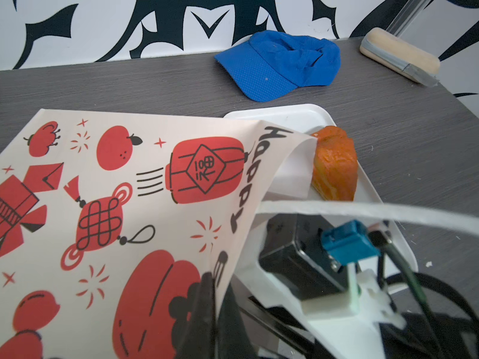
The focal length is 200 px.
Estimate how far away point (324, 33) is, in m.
0.56
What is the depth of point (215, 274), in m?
0.07
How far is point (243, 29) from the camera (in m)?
0.48
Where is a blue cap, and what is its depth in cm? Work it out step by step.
Position in the image: (278, 61)
Edges: (270, 30), (287, 93)
Size in the image = √((287 - 270)² + (93 - 30)²) = 65 px
Real size ≈ 14.0 cm
Depth = focal length · real size / size in the image = 200 · 14.0 / 65 = 43.1 cm
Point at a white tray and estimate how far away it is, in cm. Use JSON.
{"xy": [306, 117], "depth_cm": 39.2}
